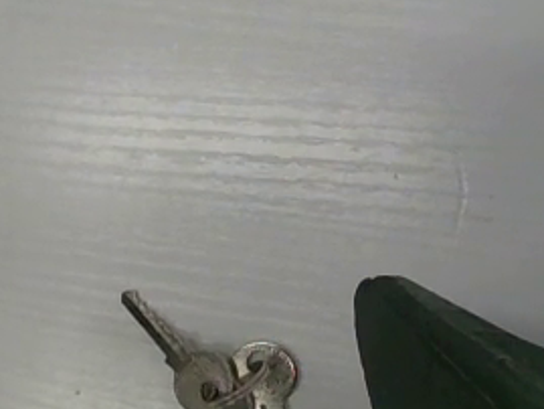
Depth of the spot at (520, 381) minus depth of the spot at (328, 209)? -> -12.5 cm
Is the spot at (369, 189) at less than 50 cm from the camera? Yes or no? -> Yes
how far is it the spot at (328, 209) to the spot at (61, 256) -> 8.1 cm
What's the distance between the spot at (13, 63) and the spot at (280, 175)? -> 9.3 cm
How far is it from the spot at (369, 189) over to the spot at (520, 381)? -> 12.5 cm
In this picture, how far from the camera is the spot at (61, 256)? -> 23.7 cm
